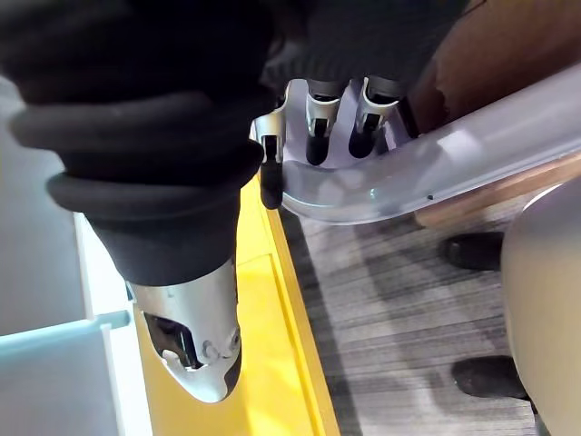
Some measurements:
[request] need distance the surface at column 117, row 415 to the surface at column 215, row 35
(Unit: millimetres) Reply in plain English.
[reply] 1131mm
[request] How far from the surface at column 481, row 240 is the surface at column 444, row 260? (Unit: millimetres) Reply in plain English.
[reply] They're about 79mm apart.
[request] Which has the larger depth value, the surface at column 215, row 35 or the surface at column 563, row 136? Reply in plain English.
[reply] The surface at column 563, row 136 is more distant.
